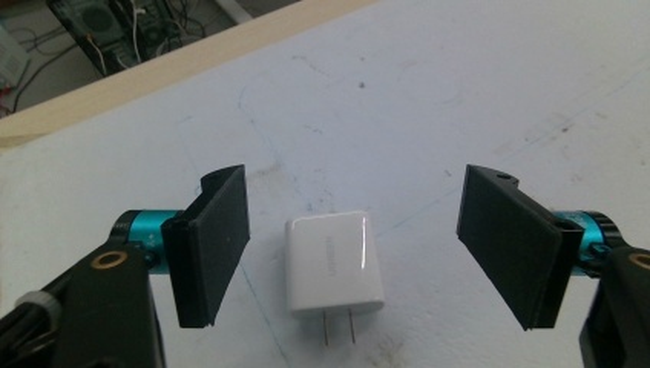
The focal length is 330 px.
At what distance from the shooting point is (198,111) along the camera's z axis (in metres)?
0.262

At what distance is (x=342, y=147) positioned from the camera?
23.4 centimetres

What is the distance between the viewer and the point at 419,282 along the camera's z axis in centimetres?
18.3

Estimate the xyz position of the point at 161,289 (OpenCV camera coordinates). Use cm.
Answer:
(-9.3, 6.1, 18.9)

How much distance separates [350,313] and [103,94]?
280mm

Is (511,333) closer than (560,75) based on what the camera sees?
Yes

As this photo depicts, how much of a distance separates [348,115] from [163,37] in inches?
42.41

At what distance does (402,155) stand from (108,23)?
1215mm

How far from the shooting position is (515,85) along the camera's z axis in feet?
0.841

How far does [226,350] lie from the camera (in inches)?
6.70

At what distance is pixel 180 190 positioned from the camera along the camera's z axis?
8.80 inches

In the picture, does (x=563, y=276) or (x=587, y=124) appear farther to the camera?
(x=587, y=124)

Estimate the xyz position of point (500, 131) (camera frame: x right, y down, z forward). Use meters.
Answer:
(0.125, -0.037, 0.234)

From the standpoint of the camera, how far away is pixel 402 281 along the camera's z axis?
0.184m

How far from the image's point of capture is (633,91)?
0.246 m

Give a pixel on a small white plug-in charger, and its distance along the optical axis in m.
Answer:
[333,262], 0.165 m

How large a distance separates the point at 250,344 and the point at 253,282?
3.2 centimetres
